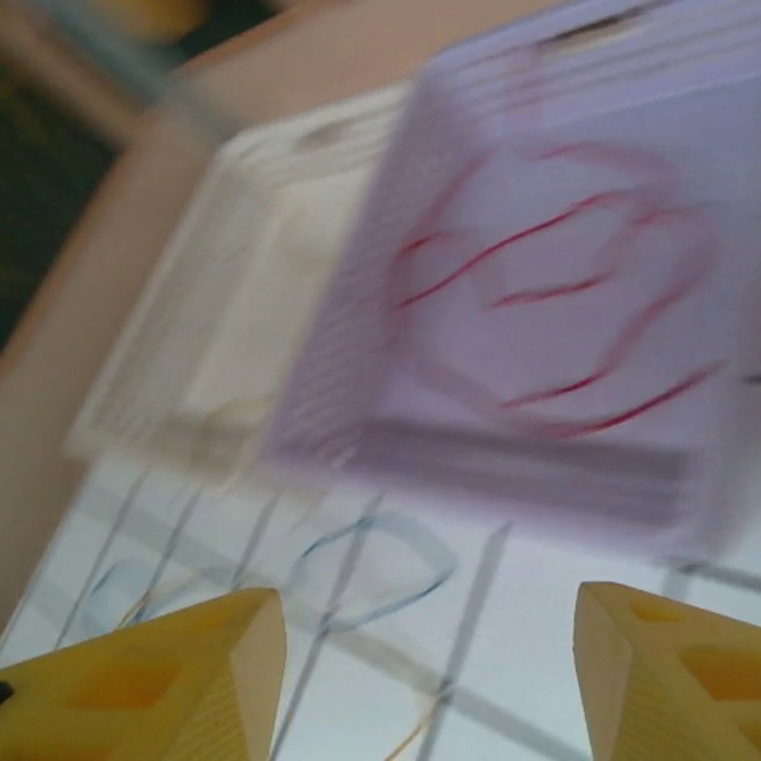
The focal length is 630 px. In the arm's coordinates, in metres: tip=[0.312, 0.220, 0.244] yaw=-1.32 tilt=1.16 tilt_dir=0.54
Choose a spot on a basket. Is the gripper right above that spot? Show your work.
Basket: pixel (527, 352)
Going straight down, the gripper lands at: (750, 744)
Gap right in the image ≈ -0.065 m
Gap up in the image ≈ 0.220 m
Image right, in the arm's axes = (cos(yaw), sin(yaw)) = (cos(-1.32), sin(-1.32)) = (0.248, -0.969)
Image up, in the arm's axes = (-sin(yaw), cos(yaw)) = (0.969, 0.248)
Move = gap right × image right + gap up × image up = -0.065 × (0.248, -0.969) + 0.220 × (0.969, 0.248) = (0.197, 0.118) m
Goal = tip + move = (0.312, 0.220) + (0.197, 0.118) = (0.509, 0.338) m
Distance to move = √(0.197² + 0.118²) = 0.230 m
Lined up (within 0.02 m)? 0.230 ≥ 0.02, so no
